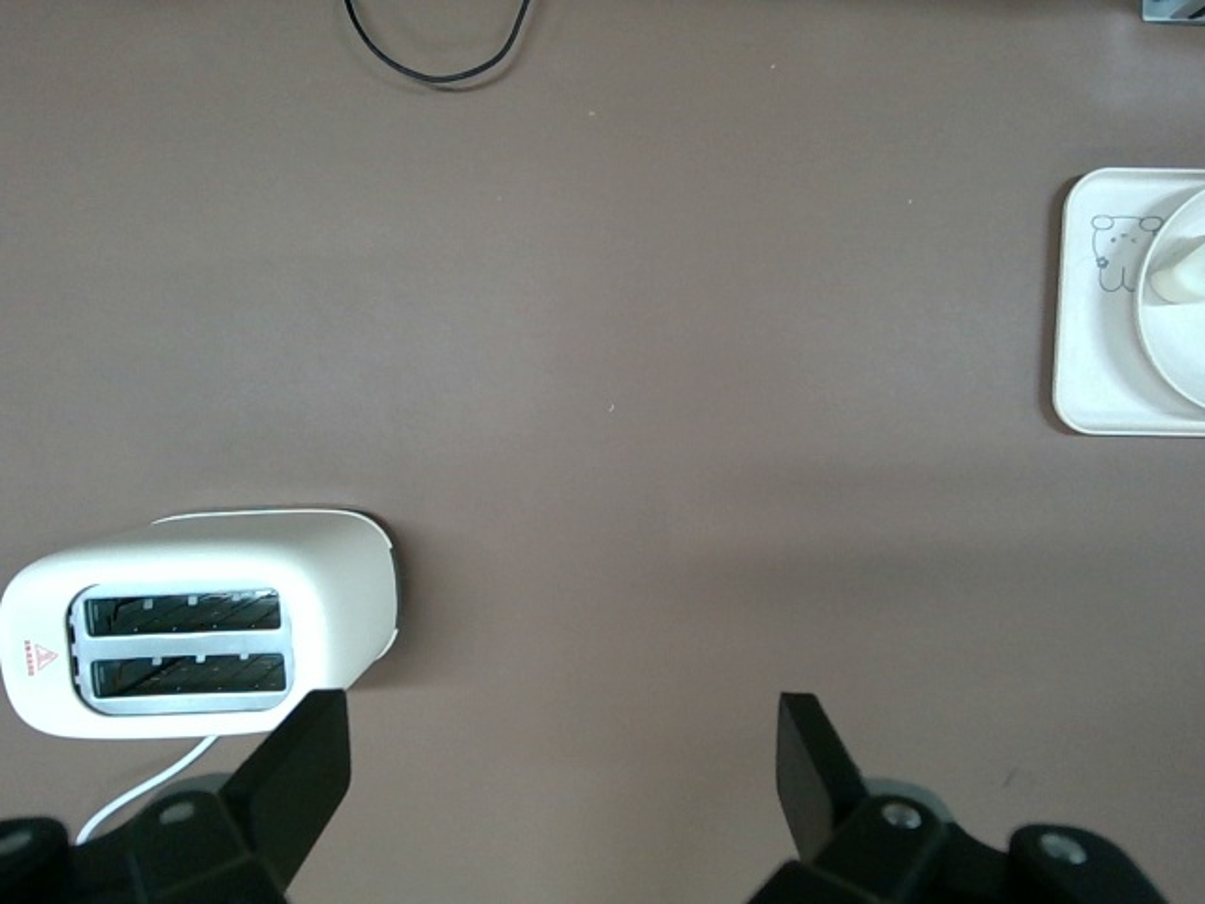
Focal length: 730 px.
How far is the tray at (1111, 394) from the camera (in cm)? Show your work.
Physical span: about 22.0 cm
Opposite edges: (1128, 170), (1128, 434)
Span in pixels = 434 - 170 = 264 px
Depth = focal length * physical span / span in pixels = 730 * 22.0 / 264 = 60.8 cm
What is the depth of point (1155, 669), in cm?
63.6
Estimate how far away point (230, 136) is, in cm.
60.7
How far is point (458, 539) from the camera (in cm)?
63.0
